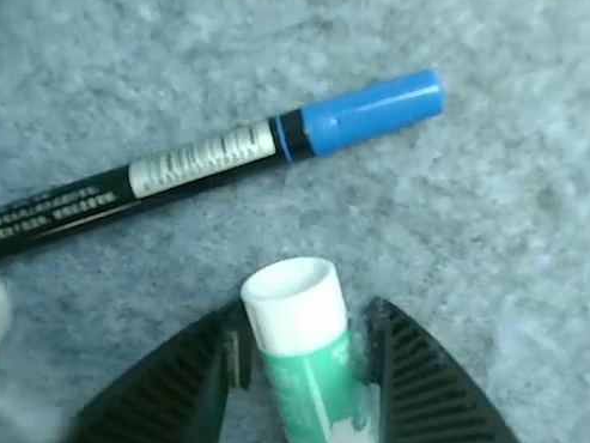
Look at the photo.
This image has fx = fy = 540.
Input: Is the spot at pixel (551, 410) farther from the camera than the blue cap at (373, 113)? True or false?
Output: True.
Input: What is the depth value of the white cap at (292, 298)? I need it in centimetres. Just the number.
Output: 10.2
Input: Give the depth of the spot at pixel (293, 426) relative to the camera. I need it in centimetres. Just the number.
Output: 11.5
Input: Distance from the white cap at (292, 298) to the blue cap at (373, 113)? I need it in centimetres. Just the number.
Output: 3.8
